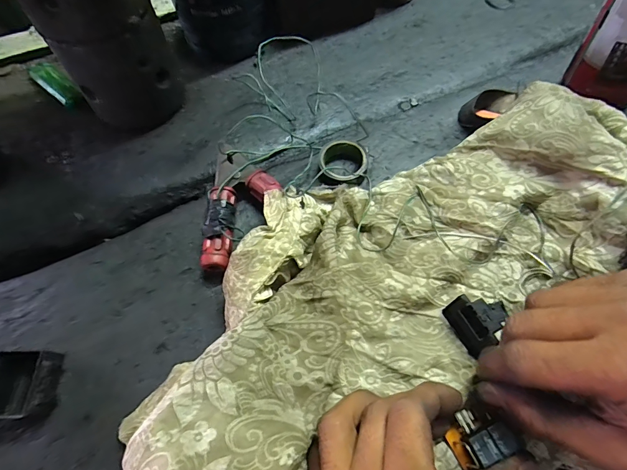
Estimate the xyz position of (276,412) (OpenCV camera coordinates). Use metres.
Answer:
(-0.021, 0.099, 0.212)

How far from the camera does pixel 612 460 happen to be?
17.3 centimetres

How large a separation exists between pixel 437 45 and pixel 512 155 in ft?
0.613

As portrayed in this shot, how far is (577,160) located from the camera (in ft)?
0.827

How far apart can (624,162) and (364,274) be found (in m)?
0.194

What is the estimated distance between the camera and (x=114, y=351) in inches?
10.82

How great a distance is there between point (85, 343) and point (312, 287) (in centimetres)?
17.5

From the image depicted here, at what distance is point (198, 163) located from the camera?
0.336 meters

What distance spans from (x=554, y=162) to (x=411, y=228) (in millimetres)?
117

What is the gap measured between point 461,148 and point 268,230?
177 millimetres

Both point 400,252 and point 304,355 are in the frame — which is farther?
point 400,252

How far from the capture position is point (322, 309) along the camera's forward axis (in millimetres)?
249

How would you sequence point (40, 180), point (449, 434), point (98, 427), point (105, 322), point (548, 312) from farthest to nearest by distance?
point (40, 180) > point (105, 322) > point (98, 427) > point (449, 434) > point (548, 312)

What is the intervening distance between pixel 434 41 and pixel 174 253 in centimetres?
35.8

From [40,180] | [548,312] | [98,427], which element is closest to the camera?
[548,312]

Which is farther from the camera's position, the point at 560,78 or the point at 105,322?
the point at 560,78

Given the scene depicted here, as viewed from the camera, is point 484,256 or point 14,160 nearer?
point 484,256

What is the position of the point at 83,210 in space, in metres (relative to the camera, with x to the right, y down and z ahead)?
(-0.199, -0.022, 0.321)

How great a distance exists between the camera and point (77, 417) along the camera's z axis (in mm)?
257

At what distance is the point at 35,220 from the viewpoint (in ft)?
1.033

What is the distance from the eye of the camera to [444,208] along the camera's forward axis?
0.923ft

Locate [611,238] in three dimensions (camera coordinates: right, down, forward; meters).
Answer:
(0.209, 0.002, 0.251)

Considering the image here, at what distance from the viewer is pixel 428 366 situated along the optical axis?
0.826ft
